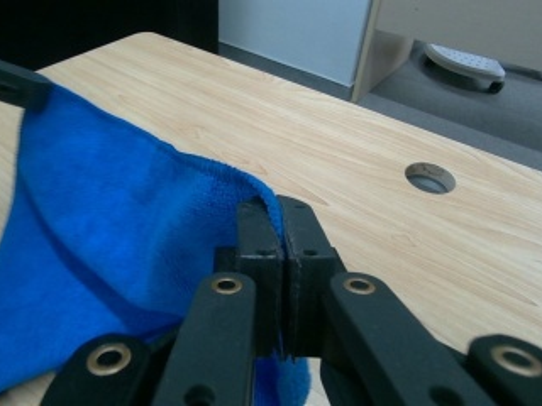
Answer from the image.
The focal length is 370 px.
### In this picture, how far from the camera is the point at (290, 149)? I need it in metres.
0.420 metres

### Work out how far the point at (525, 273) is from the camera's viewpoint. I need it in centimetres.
31.7 centimetres

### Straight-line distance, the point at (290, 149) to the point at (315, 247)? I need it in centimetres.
34.6 centimetres

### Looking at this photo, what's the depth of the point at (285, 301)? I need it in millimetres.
82 millimetres

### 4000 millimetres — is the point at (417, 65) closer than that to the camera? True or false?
true

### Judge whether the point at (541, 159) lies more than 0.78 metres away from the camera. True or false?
true

